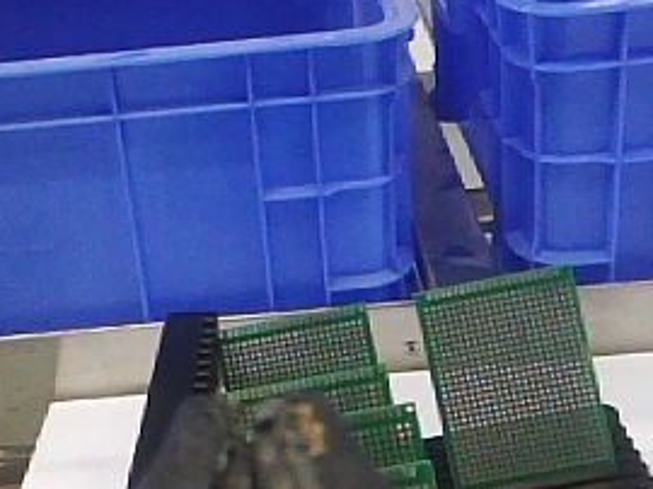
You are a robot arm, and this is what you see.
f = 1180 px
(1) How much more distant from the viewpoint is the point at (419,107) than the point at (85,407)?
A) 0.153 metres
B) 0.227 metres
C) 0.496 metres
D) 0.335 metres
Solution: B)
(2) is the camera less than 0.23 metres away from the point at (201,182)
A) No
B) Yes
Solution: A)
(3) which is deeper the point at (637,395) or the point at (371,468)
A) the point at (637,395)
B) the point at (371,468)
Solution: A)
